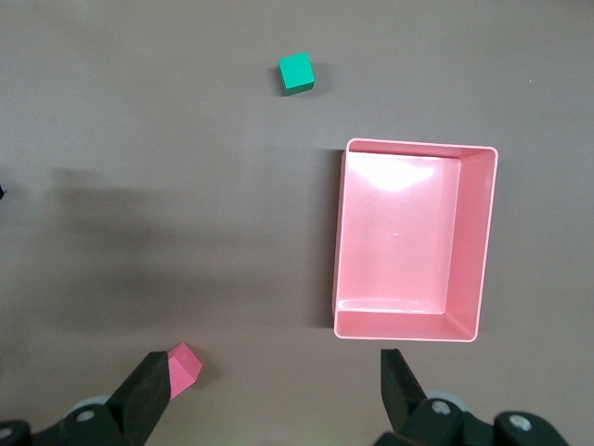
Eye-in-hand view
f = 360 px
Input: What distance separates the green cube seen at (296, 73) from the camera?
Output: 58.1 cm
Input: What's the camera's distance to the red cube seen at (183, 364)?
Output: 61.6 cm
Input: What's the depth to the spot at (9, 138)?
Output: 62.5 cm
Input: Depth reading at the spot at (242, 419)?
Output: 70.4 cm
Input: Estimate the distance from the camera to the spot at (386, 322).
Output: 65.2 cm
